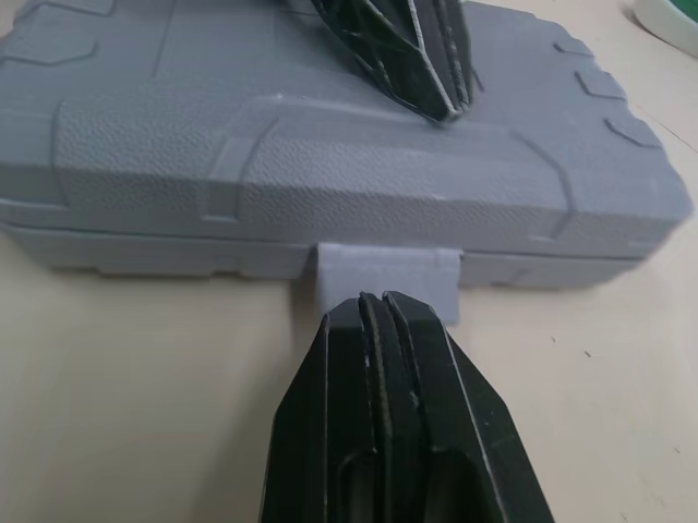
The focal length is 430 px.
2 inches — is pixel (320,302) closer than that to the camera?
no

6 inches — is pixel (124,193) closer than that to the camera?
yes

6.1 inches — is pixel (491,220) closer than that to the camera?
yes

2 inches — is pixel (304,160) closer than that to the camera?
no

2 inches — is pixel (501,264) closer than that to the camera?
no

1.9 inches — is pixel (68,293) closer than that to the camera?
no

Please report the distance between the lens and pixel (60,32).
3.7 inches.

Could you tell me how far apart pixel (68,293) and pixel (304,160) really are?
That's roughly 2.8 inches.

